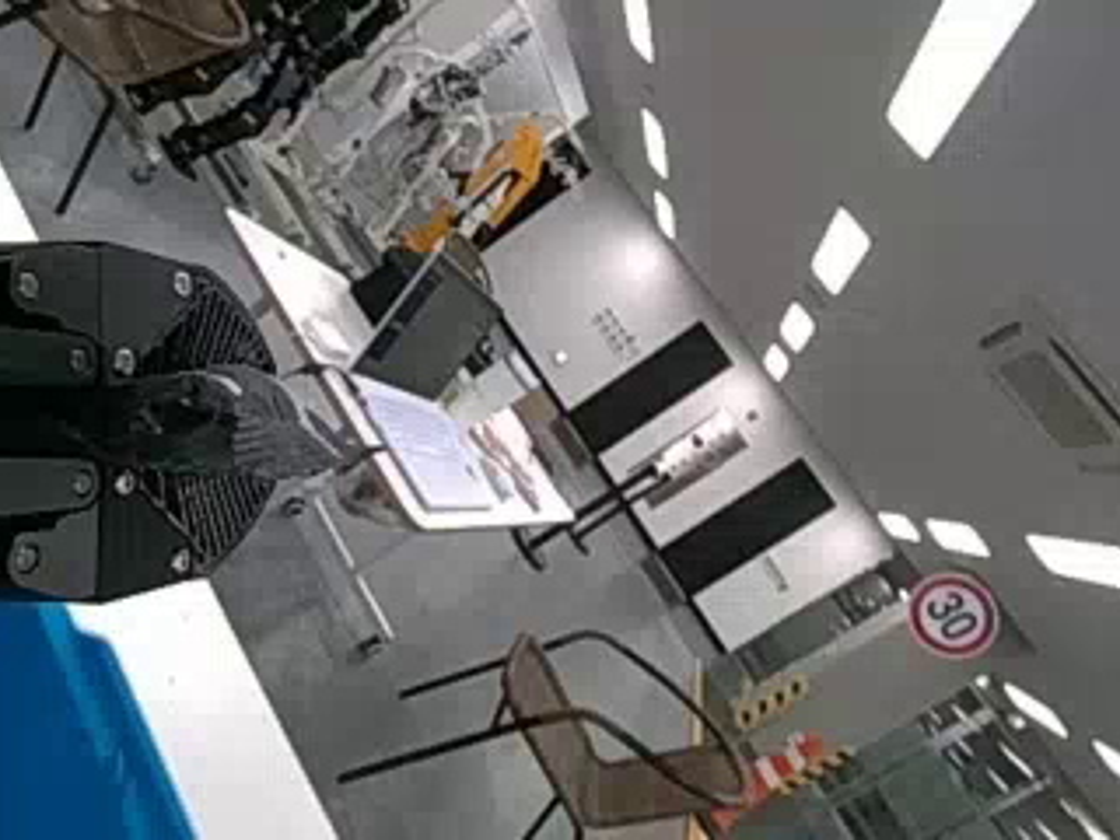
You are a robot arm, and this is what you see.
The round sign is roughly 47 cm across.
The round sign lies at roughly 418 cm from the camera.
